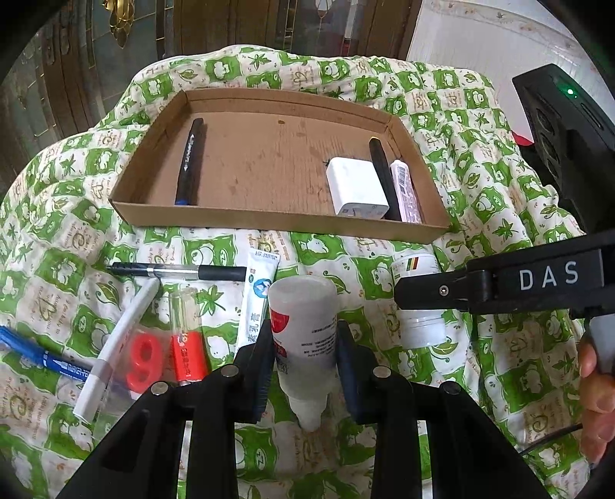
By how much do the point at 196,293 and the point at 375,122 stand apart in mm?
322

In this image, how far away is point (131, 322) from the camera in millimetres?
124

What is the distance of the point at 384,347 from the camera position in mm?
158

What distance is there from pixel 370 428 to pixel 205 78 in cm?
40.2

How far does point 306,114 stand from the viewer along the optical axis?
0.917ft

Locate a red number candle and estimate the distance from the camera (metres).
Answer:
[140, 363], 0.110 metres

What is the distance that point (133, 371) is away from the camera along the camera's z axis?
104 mm

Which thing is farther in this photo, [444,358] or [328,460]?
[444,358]

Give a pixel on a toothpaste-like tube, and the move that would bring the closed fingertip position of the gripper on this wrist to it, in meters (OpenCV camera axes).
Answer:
[256,299], offset (-0.033, -0.010, 0.028)

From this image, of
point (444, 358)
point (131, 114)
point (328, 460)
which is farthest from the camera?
point (131, 114)

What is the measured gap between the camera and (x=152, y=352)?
12.0 centimetres

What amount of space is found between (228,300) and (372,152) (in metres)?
0.23

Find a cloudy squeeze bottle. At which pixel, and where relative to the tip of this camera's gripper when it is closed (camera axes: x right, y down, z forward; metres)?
(304, 319), offset (0.000, -0.013, -0.040)

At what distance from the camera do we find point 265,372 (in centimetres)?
8.5

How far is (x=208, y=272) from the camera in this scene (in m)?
0.17

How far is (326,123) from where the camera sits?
0.937 ft

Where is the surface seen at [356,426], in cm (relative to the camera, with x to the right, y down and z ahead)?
(3.5, 10.8, 12.7)

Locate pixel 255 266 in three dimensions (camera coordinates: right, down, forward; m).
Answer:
(-0.036, 0.002, 0.172)

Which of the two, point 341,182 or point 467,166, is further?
point 467,166

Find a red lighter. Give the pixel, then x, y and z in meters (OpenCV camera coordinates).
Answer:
[186, 338], at (-0.078, 0.049, 0.138)

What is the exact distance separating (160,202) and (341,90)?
27.0 centimetres
